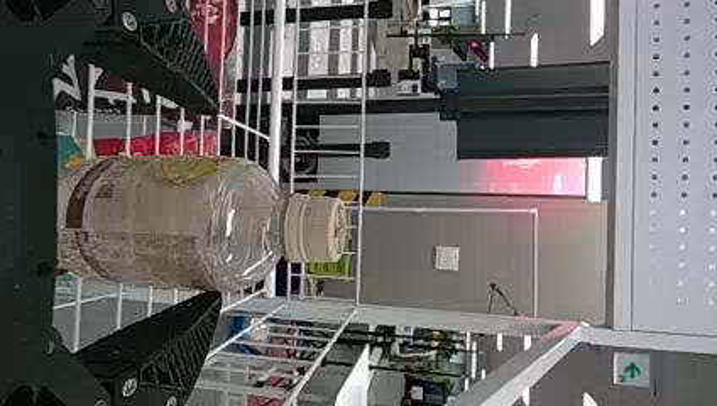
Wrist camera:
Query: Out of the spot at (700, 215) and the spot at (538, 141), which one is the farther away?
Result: It would be the spot at (538, 141).
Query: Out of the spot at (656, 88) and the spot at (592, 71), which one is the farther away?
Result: It would be the spot at (592, 71).
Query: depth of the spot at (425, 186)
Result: About 2.04 m from the camera.
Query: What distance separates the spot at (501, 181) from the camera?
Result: Roughly 1.97 m.
